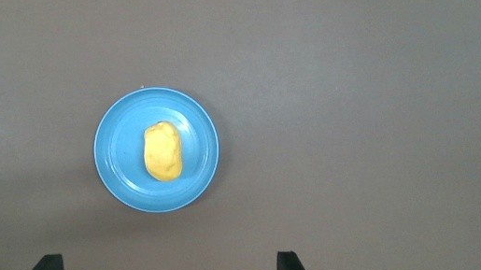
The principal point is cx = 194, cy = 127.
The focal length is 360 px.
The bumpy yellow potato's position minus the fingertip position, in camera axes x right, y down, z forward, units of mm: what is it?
(-38, -44, 383)

